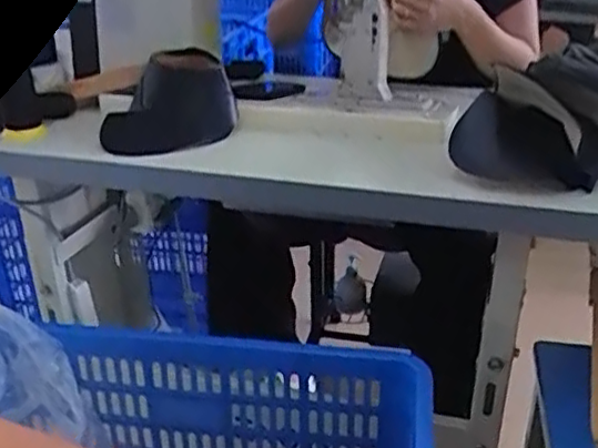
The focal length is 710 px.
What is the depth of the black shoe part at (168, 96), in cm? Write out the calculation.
Edges: (104, 118), (237, 118)
Actual span ≈ 20.4 cm
Apparent span = 237 - 104 = 133 px
Distance = focal length · actual span / apparent span = 710 · 20.4 / 133 = 108.9 cm
